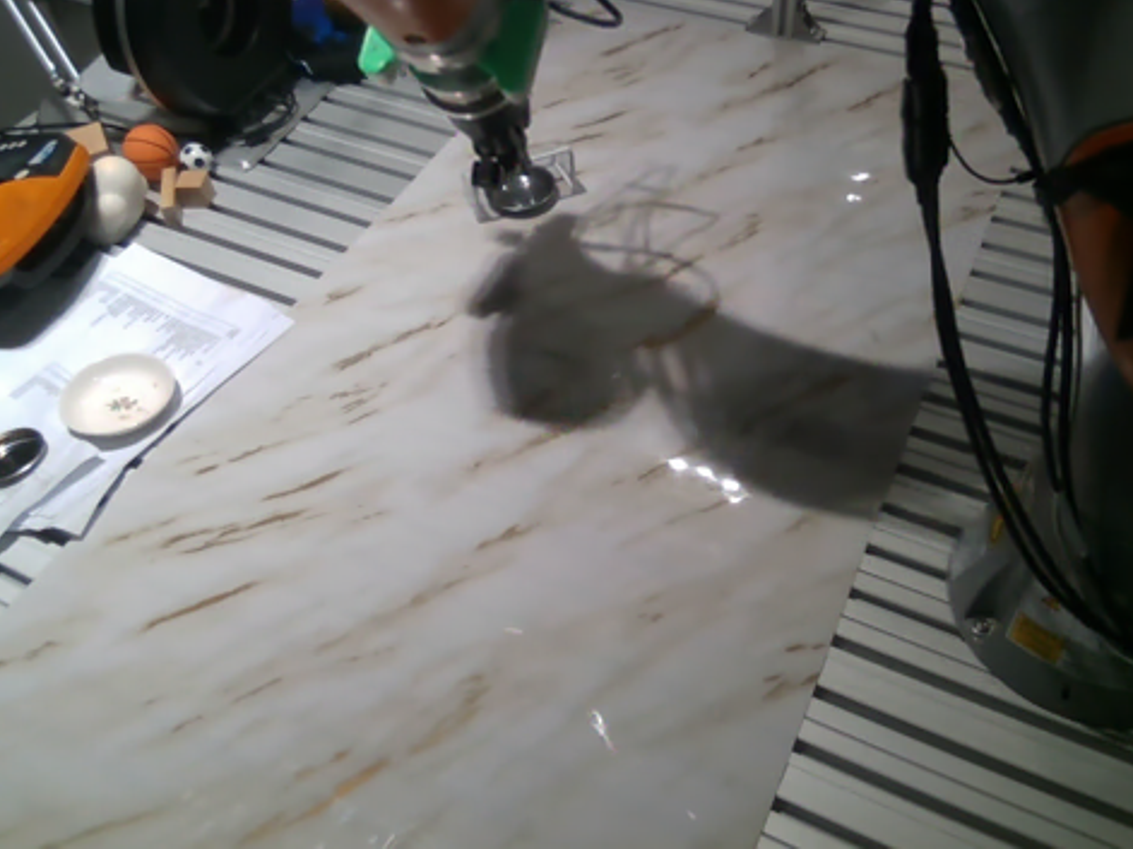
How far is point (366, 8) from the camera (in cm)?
75.4
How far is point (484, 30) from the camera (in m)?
0.829
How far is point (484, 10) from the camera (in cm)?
81.2
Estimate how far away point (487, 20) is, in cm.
82.3
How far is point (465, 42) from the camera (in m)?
0.823
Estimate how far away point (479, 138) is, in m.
0.977
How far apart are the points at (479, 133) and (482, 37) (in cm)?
14.1
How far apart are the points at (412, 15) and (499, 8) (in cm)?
9.8
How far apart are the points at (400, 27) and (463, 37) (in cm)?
5.4
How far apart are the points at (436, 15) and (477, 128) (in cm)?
19.4
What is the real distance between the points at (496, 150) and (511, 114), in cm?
5.0
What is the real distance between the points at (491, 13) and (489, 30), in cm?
1.4
